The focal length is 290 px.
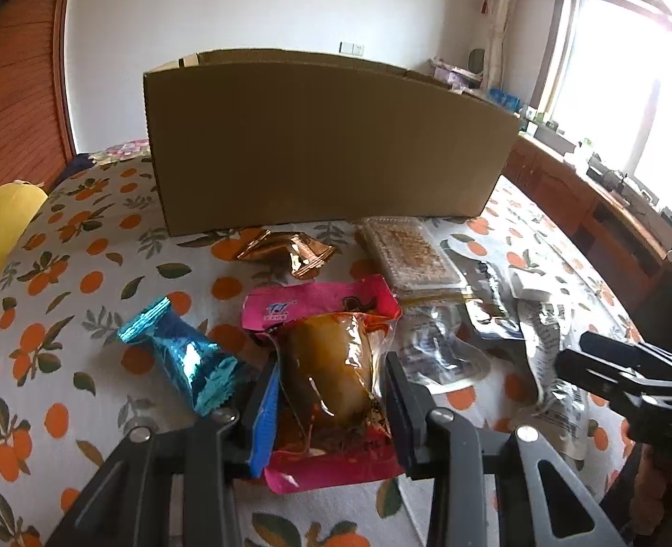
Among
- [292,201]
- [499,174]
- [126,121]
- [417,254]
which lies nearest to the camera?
[417,254]

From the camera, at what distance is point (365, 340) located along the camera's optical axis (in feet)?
0.375

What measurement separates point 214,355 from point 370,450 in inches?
3.35

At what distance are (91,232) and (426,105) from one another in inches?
11.17

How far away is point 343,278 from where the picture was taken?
0.189 meters

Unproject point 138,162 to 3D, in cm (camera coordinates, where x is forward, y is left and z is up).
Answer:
(27.4, 23.9, 13.8)

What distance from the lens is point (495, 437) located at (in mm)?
64

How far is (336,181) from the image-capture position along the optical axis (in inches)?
8.00

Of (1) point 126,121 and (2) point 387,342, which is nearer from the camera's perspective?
(2) point 387,342

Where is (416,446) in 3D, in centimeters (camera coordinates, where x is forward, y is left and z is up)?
(6.6, -2.2, -4.7)

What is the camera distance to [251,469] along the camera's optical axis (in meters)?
0.059

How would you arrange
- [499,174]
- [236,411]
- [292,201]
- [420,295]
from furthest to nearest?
[499,174] → [292,201] → [420,295] → [236,411]

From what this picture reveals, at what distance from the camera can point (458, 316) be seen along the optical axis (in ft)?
0.506

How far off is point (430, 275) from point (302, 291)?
0.236 ft

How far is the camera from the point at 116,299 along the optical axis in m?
0.145

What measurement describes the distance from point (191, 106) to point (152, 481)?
0.171 metres

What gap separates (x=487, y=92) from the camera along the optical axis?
4.980 feet

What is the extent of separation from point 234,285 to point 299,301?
5.0cm

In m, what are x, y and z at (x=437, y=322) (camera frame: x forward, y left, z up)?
(0.148, -0.055, -0.026)

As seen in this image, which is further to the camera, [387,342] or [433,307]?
[433,307]

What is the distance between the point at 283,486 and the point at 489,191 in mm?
298

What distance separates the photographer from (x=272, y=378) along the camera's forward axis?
9.5 centimetres

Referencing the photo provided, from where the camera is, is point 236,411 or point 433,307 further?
point 433,307
